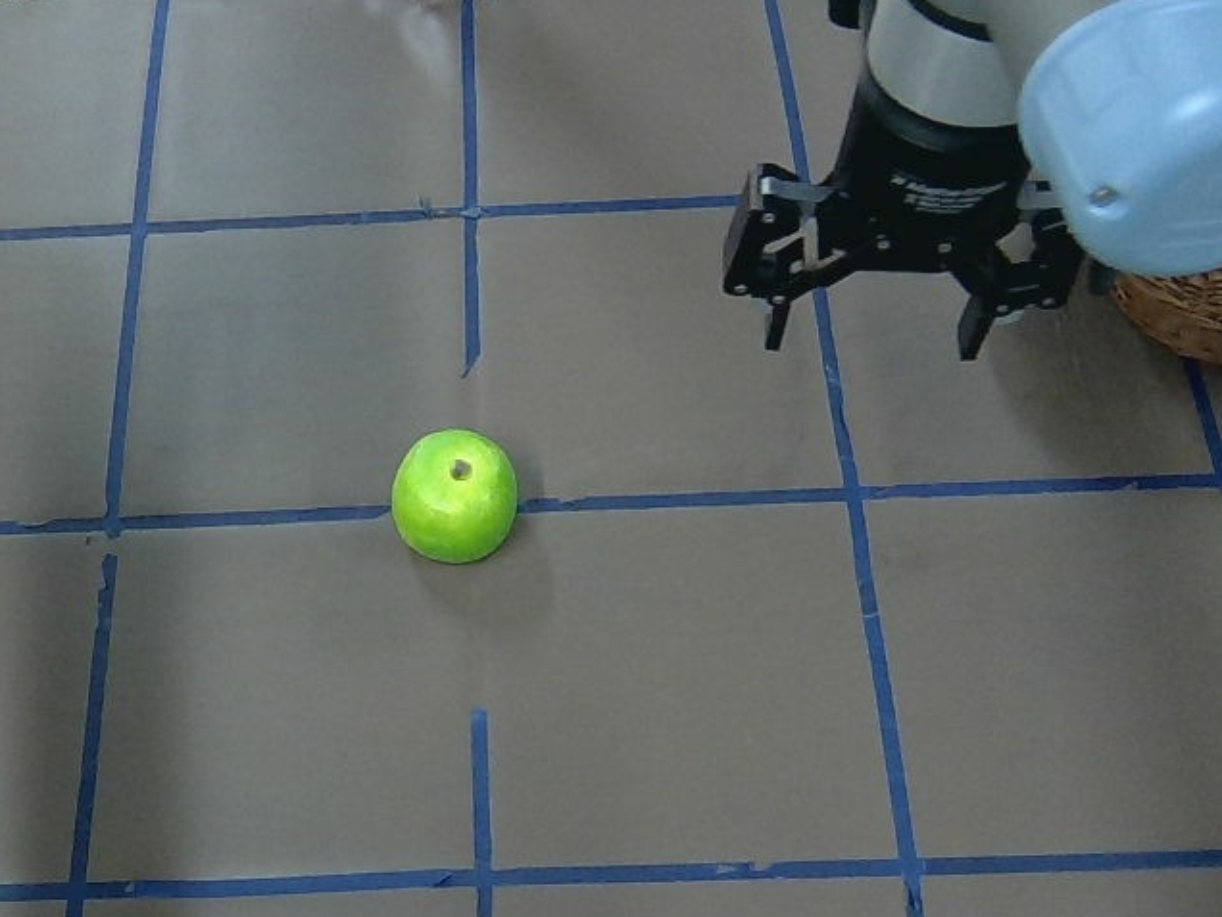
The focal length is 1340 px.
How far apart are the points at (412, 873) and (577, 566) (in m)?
0.220
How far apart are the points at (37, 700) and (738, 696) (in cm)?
43.9
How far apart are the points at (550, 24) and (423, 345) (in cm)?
30.2
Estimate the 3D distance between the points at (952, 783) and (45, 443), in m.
0.624
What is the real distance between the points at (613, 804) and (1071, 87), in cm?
53.0
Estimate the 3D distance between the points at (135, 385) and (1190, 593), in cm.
70.1
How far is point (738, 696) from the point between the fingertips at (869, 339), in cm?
26.0
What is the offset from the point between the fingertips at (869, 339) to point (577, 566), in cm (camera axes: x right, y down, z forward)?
-12.2, 11.6, 20.8
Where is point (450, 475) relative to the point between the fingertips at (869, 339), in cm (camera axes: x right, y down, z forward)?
-20.4, 6.0, 17.2
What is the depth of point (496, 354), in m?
0.937
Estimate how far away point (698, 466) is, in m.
0.885
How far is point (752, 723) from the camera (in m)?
0.813
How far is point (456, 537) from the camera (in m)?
0.830
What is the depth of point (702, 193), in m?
0.977
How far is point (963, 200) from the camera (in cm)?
52.0
